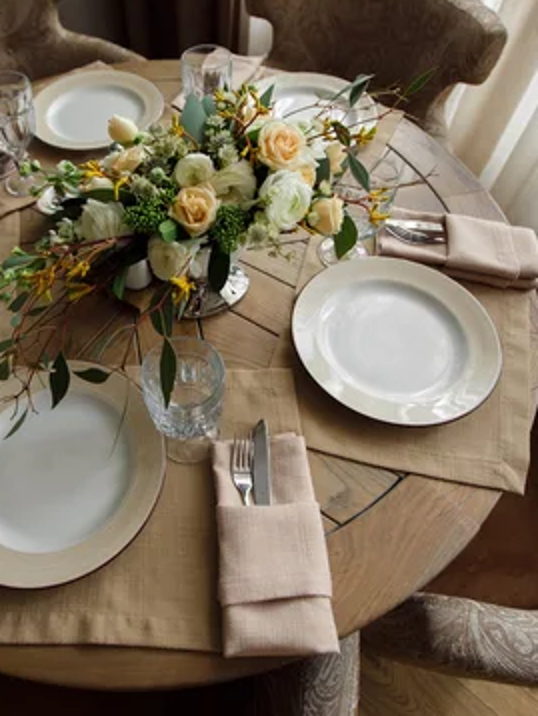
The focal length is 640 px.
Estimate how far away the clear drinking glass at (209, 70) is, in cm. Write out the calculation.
Edge pixels: (206, 44), (206, 95)
Actual size parallel to the image plane ≈ 9.4 cm
Size in the image = 95 − 44 = 51 px
Distance = focal length × actual size / size in the image = 640 × 9.4 / 51 = 118.0 cm
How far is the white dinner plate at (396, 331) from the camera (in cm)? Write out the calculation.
Edge pixels: (292, 342), (501, 342)
Actual size parallel to the image plane ≈ 30.7 cm
Size in the image = 501 − 292 = 209 px
Distance = focal length × actual size / size in the image = 640 × 30.7 / 209 = 94.0 cm
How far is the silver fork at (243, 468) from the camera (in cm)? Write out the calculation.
Edge pixels: (242, 438), (242, 504)
Actual size parallel to the image plane ≈ 8.4 cm
Size in the image = 504 − 438 = 66 px
Distance = focal length × actual size / size in the image = 640 × 8.4 / 66 = 81.5 cm
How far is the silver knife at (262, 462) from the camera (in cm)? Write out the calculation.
Edge pixels: (260, 420), (262, 506)
Actual size parallel to the image plane ≈ 10.7 cm
Size in the image = √((262 − 260)² + (506 − 420)²) = 86 px
Distance = focal length × actual size / size in the image = 640 × 10.7 / 86 = 79.6 cm
